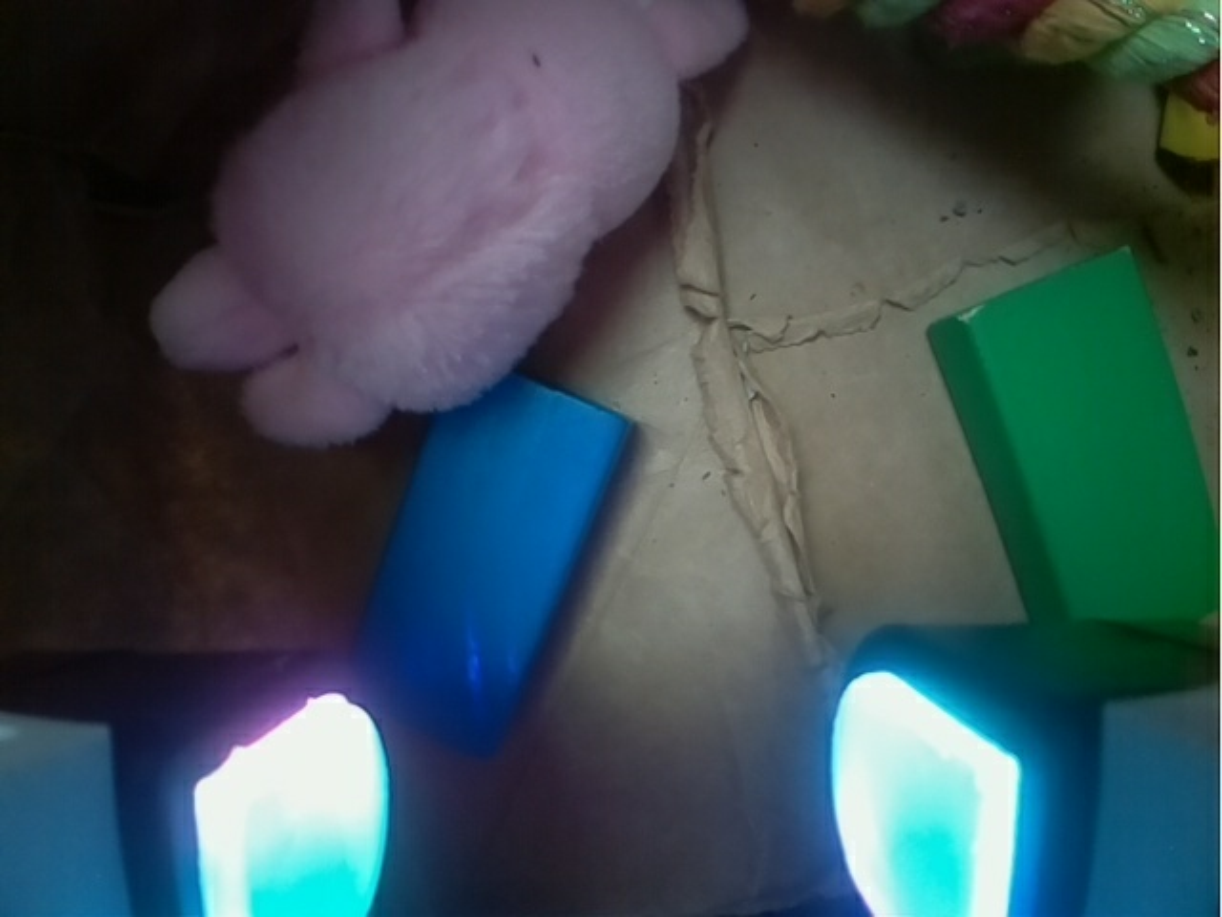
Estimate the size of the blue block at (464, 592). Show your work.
Physical size ≈ 6.9 cm
Edges: (412, 723), (547, 388)
Size in pixels = √((547 − 412)² + (723 − 388)²) = 361 px
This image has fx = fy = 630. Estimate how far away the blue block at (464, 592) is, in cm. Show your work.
Distance from the camera = focal length × physical size / size in pixels = 630 × 6.9 / 361 = 12.0 cm
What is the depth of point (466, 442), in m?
0.12
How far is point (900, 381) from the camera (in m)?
0.12
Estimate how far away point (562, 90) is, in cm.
8.4
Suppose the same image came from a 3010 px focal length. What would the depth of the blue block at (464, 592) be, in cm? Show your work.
Distance from the camera = focal length × physical size / size in pixels = 3010 × 6.9 / 361 = 57.5 cm
